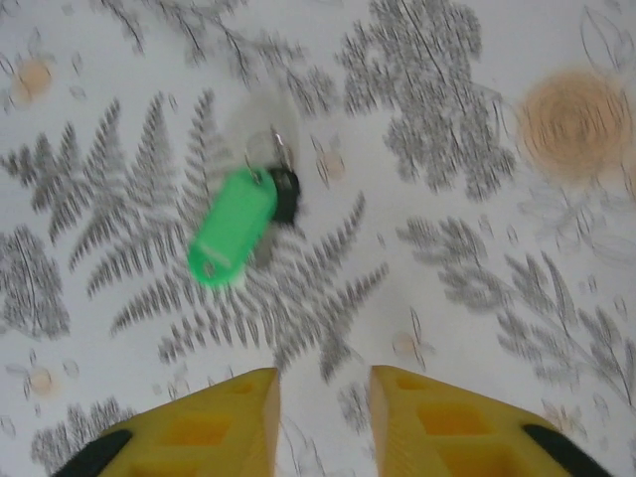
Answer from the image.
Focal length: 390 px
from the fingertips to the green-headed key, what's the x, y, z offset in cm? axes are x right, y down, z forward.

-3.3, -4.1, 4.9

How far is the black tag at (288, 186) from the closed-fingertip point along each camera axis (x right, y down, z forward)? Report x, y, z in cm, measured from the fingertips.

-1.3, -5.5, 5.4

